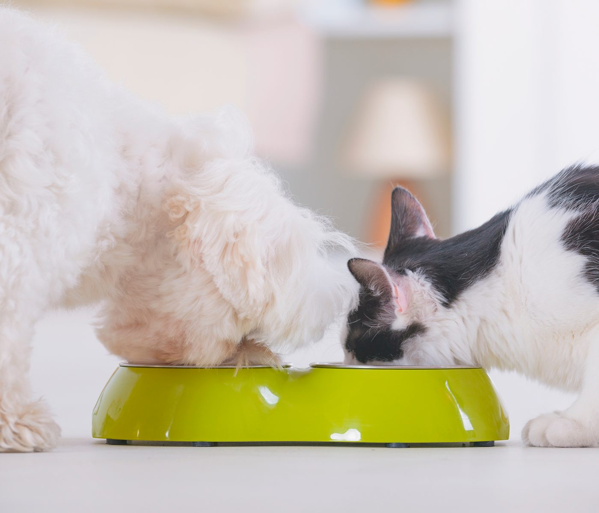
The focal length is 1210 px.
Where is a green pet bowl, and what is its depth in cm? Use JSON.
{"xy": [301, 405], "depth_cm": 94.9}
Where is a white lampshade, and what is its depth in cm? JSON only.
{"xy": [399, 133], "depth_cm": 247.5}
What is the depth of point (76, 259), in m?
0.888
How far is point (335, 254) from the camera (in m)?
1.005
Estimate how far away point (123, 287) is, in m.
0.953
